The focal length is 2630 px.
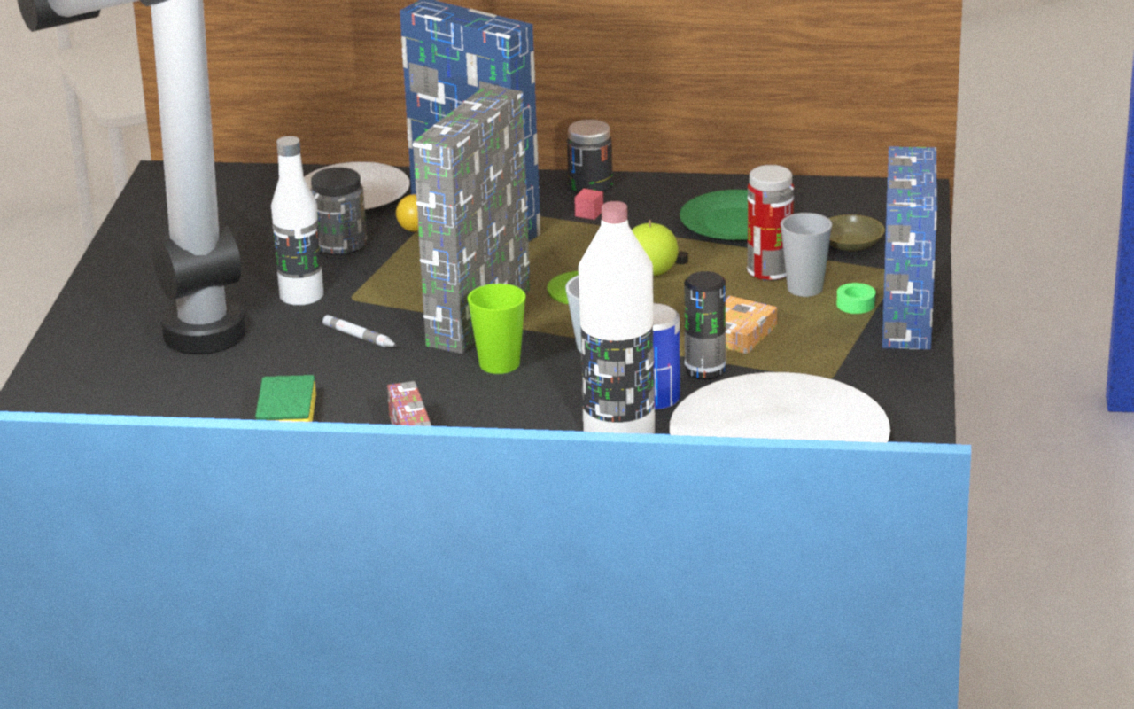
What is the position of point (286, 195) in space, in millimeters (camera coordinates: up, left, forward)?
(213, 375, 3516)

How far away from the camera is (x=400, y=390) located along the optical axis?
327.7 centimetres

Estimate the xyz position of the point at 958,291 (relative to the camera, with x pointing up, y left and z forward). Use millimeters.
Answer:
(130, -804, 5397)

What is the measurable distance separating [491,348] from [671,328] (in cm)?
26.0

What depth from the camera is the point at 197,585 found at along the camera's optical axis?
321.8 cm

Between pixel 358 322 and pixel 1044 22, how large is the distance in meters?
3.54

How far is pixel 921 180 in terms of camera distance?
11.129ft

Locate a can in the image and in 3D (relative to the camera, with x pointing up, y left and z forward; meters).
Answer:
[704, 324], at (0.038, -0.175, 3.329)

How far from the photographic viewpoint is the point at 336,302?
11.772 ft

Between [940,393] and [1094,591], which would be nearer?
[940,393]

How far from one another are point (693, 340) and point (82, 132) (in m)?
2.80

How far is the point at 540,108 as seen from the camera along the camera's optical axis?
4.00 m

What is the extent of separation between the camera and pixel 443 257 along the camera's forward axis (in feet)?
11.12

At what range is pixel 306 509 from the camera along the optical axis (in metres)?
3.14

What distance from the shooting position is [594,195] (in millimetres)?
3790

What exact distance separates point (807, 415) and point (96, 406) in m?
0.91

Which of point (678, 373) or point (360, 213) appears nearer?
point (678, 373)

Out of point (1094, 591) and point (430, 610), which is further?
point (1094, 591)
